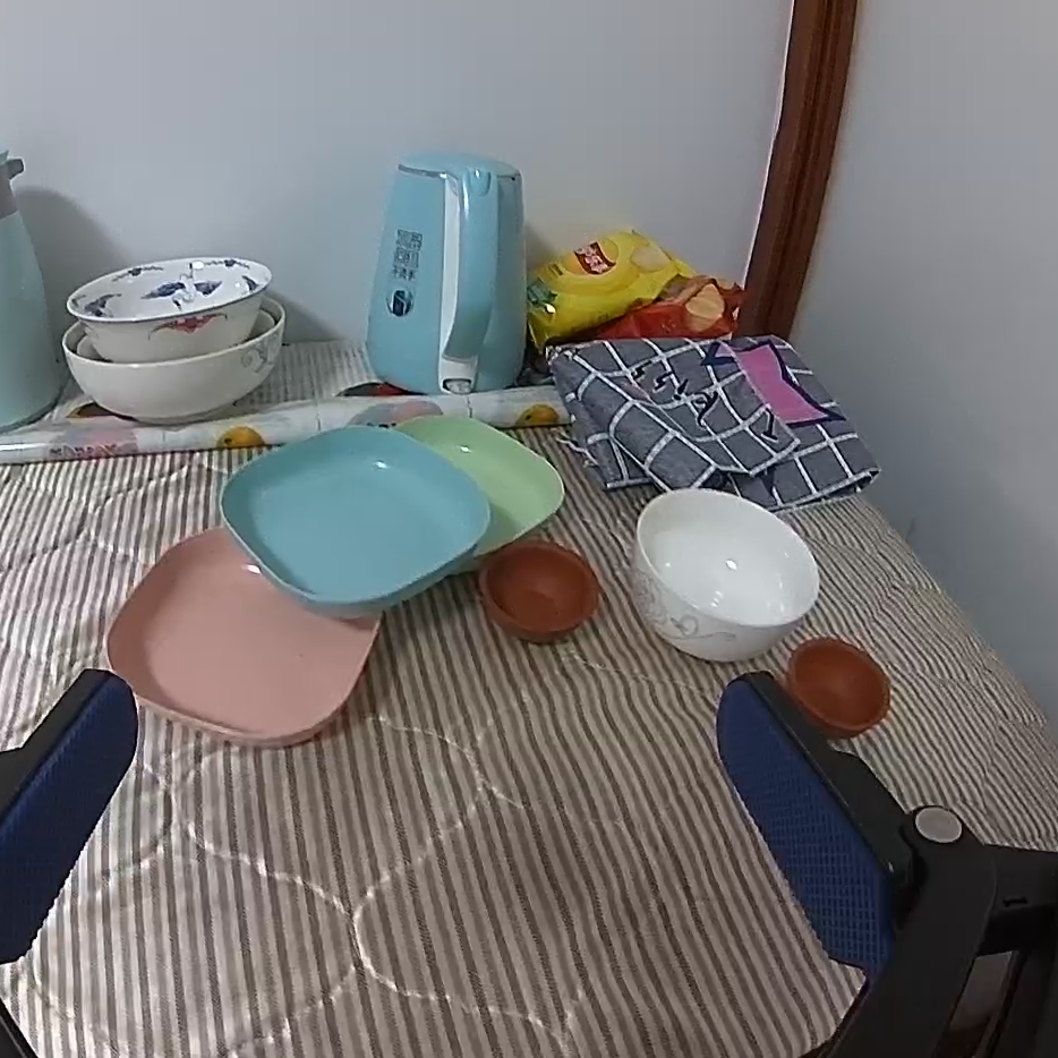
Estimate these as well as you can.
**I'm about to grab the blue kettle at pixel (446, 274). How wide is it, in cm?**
Around 13.1 centimeters, I'd say.

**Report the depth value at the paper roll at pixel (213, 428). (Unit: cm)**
Estimated at 52.5 centimeters.

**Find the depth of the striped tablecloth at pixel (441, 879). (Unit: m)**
Approximately 0.280 meters.

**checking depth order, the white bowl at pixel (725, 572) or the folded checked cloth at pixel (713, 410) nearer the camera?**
The white bowl, it seems.

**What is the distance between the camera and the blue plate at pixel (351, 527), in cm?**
Roughly 42.0 centimeters.

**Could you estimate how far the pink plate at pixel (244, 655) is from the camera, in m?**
0.371 meters.

